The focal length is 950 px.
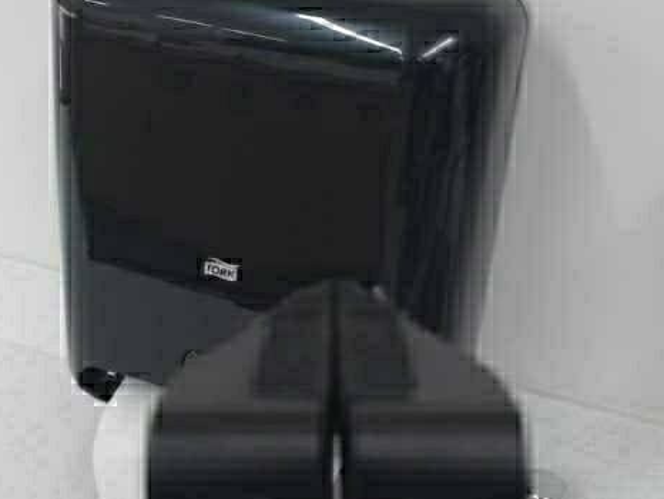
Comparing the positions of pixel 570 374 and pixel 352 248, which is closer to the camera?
pixel 352 248

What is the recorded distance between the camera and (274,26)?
0.556 metres

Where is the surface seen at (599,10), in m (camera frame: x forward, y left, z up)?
(0.653, -0.183, 0.164)

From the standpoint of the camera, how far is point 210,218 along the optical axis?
24.09 inches

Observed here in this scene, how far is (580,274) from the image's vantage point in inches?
28.72

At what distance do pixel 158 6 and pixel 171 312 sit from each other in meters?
0.205

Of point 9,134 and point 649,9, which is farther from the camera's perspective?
point 9,134

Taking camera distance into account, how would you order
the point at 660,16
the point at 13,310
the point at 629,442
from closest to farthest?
the point at 660,16 < the point at 629,442 < the point at 13,310

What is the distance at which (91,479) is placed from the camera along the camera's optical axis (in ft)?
2.574

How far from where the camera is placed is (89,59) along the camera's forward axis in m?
0.605

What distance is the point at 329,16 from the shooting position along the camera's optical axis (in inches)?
21.59

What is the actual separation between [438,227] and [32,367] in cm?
52.4

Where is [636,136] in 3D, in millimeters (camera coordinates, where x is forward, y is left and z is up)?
(677, -217, 81)

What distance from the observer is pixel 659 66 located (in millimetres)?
654

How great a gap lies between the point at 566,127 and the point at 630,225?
8.9cm

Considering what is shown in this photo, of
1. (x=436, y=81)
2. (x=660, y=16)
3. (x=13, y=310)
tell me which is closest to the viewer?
(x=436, y=81)

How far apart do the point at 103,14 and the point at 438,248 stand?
25.3 centimetres

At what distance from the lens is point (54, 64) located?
2.072ft

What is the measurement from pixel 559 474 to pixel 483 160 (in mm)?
336

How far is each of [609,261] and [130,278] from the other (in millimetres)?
355

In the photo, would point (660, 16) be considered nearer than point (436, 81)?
No

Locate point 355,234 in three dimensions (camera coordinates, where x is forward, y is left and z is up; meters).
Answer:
(0.579, -0.014, 0.009)

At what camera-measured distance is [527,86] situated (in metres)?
0.689
